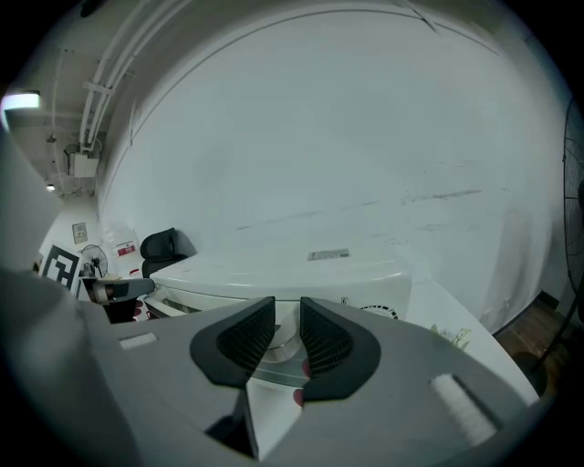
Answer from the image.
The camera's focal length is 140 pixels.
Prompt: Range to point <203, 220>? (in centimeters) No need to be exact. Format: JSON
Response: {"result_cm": 58}

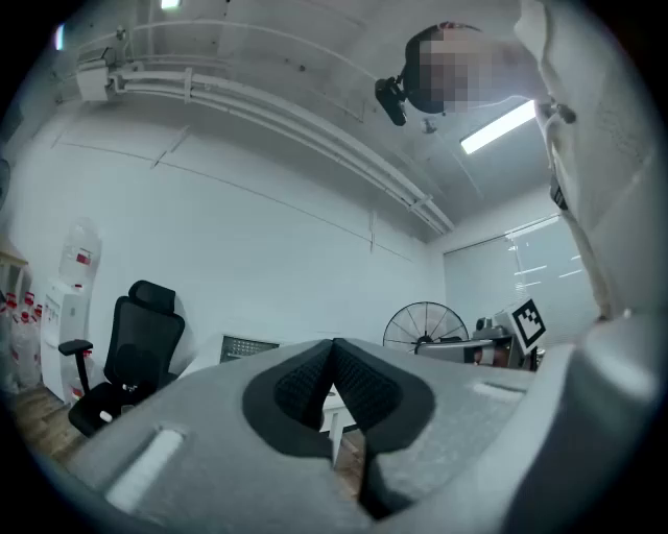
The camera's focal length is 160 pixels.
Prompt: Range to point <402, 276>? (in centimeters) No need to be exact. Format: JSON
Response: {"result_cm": 207}

